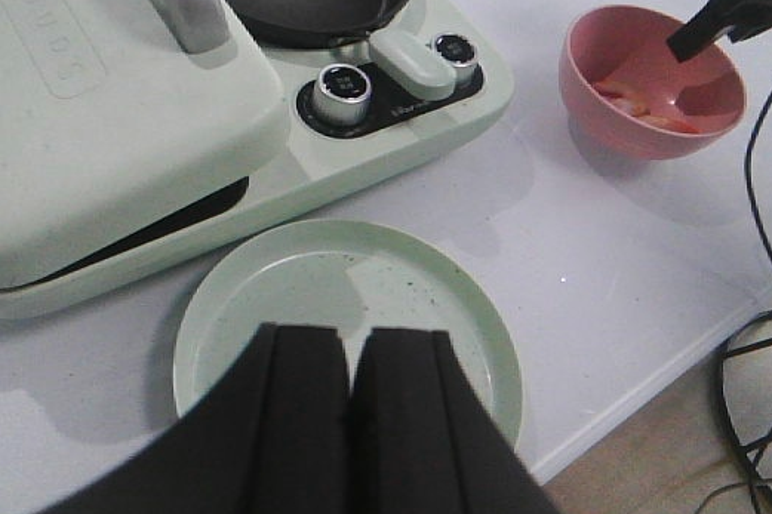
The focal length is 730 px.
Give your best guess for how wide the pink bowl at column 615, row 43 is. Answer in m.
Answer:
Approx. 0.127 m
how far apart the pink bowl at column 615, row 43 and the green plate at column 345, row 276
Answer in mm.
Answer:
Approx. 304 mm
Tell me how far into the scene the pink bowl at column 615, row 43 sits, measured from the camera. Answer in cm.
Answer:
Approx. 57.1 cm
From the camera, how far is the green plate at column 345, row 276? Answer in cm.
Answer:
Approx. 43.2 cm
